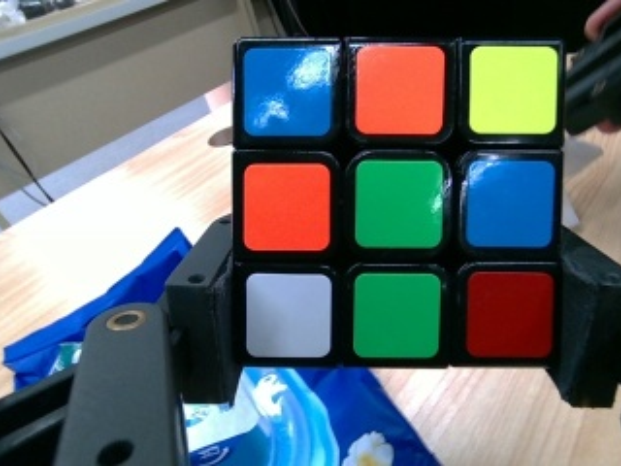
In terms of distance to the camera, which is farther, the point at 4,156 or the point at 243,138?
the point at 4,156

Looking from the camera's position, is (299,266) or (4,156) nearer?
(299,266)

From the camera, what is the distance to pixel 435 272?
0.256ft

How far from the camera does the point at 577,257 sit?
0.077 m

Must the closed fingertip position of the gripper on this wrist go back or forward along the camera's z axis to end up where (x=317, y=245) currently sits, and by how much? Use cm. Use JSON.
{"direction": "back", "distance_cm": 3.0}

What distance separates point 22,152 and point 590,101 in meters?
1.552

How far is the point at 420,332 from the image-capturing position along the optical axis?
0.079 meters

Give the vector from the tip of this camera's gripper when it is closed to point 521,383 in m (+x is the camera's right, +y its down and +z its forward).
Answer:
(0.070, 0.056, 0.057)

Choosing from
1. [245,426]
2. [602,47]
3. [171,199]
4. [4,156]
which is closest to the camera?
[245,426]

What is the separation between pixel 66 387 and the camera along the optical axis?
7.0cm

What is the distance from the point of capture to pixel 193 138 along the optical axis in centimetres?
47.0

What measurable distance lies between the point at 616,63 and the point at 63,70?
5.076 feet

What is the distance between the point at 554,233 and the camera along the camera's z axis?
0.251 ft

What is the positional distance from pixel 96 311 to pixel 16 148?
1377mm

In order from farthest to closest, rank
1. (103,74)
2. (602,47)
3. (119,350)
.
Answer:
(103,74) → (602,47) → (119,350)

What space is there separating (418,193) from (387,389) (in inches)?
5.10

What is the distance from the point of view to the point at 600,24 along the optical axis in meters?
0.212

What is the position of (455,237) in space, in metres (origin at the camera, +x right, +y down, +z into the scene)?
(0.028, 0.001, 0.079)

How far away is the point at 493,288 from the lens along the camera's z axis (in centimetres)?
7.7

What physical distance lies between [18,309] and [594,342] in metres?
0.340

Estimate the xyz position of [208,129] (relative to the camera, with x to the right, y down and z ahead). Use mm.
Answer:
(-115, -118, 484)

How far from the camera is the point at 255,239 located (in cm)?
8.3

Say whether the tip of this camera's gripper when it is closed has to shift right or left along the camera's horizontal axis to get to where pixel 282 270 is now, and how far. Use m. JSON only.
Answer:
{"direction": "left", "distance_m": 0.023}

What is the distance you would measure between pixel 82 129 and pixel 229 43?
0.671 meters

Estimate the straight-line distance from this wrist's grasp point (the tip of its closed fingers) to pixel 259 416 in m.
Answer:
0.089

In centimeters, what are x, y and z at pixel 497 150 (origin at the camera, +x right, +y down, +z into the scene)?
(3.6, -1.6, 7.7)

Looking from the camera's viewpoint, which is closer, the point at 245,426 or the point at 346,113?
the point at 346,113
